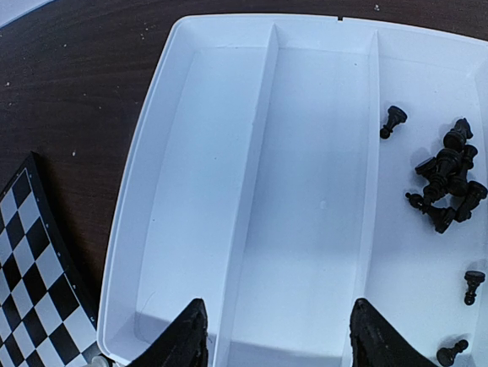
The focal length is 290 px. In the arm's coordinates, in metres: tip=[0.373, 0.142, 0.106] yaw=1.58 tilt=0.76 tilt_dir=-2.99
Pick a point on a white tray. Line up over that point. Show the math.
White tray: pixel (263, 206)
Going straight down, the gripper lands at: (297, 288)
Error right in the picture ≈ -0.021 m
Error up in the picture ≈ 0.057 m
Picture right, in the arm's axes = (cos(yaw), sin(yaw)) = (cos(1.58), sin(1.58)) = (-0.009, 1.000)
Picture up, in the arm's axes = (-sin(yaw), cos(yaw)) = (-1.000, -0.009)
Move = error right × picture right + error up × picture up = -0.021 × (-0.009, 1.000) + 0.057 × (-1.000, -0.009) = (-0.057, -0.022) m
Target = tip + move = (0.373, 0.142) + (-0.057, -0.022) = (0.316, 0.120) m
Length of the move = √((-0.057)² + (-0.022)²) = 0.061 m
Lined up to begin with (within 0.02 m)? 0.061 ≥ 0.02, so no
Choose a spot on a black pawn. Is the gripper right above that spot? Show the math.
Black pawn: pixel (397, 115)
Going straight down, the gripper lands at: (297, 288)
Error right in the picture ≈ 0.078 m
Error up in the picture ≈ 0.114 m
Picture right, in the arm's axes = (cos(yaw), sin(yaw)) = (cos(1.58), sin(1.58)) = (-0.009, 1.000)
Picture up, in the arm's axes = (-sin(yaw), cos(yaw)) = (-1.000, -0.009)
Move = error right × picture right + error up × picture up = 0.078 × (-0.009, 1.000) + 0.114 × (-1.000, -0.009) = (-0.115, 0.077) m
Target = tip + move = (0.373, 0.142) + (-0.115, 0.077) = (0.258, 0.219) m
Length of the move = √((-0.115)² + 0.077²) = 0.138 m
Lined up (within 0.02 m)? 0.138 ≥ 0.02, so no
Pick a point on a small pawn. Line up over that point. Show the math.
Small pawn: pixel (477, 193)
Going straight down, the gripper lands at: (297, 288)
Error right in the picture ≈ 0.131 m
Error up in the picture ≈ 0.053 m
Picture right, in the arm's axes = (cos(yaw), sin(yaw)) = (cos(1.58), sin(1.58)) = (-0.009, 1.000)
Picture up, in the arm's axes = (-sin(yaw), cos(yaw)) = (-1.000, -0.009)
Move = error right × picture right + error up × picture up = 0.131 × (-0.009, 1.000) + 0.053 × (-1.000, -0.009) = (-0.054, 0.131) m
Target = tip + move = (0.373, 0.142) + (-0.054, 0.131) = (0.319, 0.273) m
Length of the move = √((-0.054)² + 0.131²) = 0.142 m
Lined up to begin with (within 0.02 m)? 0.142 ≥ 0.02, so no
